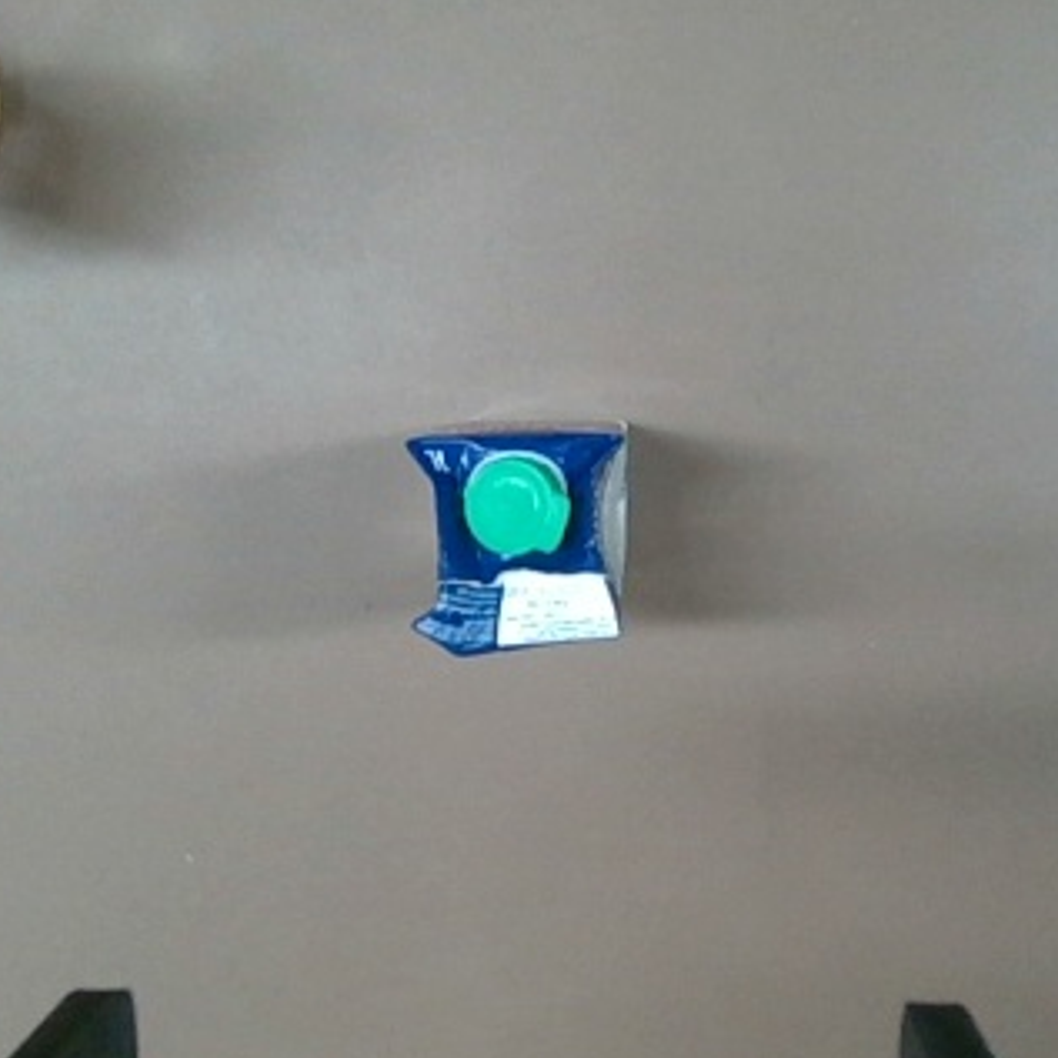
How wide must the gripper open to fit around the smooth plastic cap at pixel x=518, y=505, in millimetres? Roughly 34 millimetres.
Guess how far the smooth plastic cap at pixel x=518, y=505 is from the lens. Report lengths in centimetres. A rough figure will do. Around 41 centimetres.
